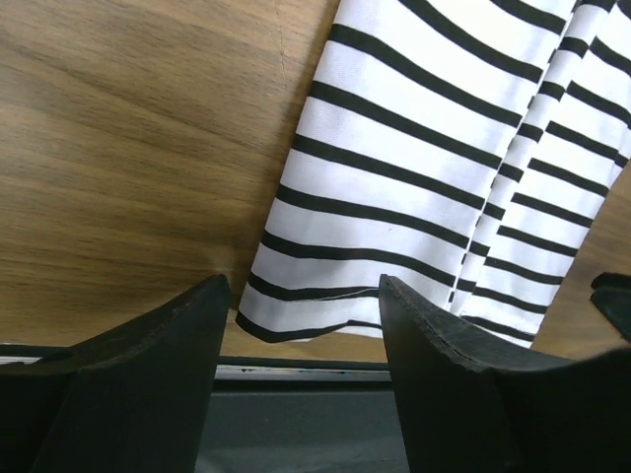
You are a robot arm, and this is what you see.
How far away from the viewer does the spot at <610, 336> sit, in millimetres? About 340 mm.
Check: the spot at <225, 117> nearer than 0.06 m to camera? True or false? False.
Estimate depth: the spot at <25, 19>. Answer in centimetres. About 10.0 cm.
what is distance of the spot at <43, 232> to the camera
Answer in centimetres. About 12.4 cm.
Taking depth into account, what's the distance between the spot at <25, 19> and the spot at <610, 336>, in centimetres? About 43.7 cm.
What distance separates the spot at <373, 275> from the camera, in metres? About 0.177 m.
